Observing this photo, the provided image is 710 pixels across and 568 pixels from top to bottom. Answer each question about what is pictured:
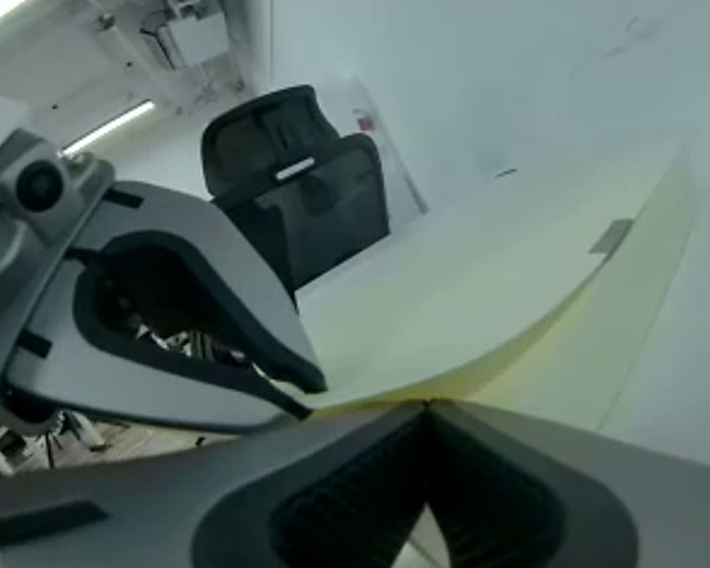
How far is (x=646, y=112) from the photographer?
417 millimetres

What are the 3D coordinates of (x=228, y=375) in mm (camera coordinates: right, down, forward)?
(-41, 30, 120)

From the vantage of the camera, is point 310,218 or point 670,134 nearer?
point 670,134

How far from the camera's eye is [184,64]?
11.839 ft

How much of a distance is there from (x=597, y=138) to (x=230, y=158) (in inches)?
30.70

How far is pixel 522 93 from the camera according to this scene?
2.152 feet

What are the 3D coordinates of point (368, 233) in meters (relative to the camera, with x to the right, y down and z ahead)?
(0.035, -0.141, 1.016)

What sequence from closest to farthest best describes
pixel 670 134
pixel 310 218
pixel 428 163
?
1. pixel 670 134
2. pixel 310 218
3. pixel 428 163

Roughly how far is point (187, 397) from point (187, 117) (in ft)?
19.498

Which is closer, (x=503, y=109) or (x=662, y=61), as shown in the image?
(x=662, y=61)

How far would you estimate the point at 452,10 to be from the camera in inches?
27.43

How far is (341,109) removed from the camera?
1581 mm

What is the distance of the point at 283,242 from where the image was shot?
0.875 metres

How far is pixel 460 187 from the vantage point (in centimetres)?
118.0

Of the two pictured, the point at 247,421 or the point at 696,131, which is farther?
the point at 696,131

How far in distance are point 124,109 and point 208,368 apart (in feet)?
18.609

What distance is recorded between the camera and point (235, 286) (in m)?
0.136

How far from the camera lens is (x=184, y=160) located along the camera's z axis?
5.068m

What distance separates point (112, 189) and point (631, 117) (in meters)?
0.671

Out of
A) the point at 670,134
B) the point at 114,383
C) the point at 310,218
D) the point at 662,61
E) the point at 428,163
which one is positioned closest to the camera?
the point at 114,383

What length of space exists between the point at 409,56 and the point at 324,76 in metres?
1.044

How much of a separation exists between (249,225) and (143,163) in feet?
16.893

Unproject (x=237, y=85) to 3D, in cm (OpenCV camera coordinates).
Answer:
(-188.7, -291.0, 507.8)
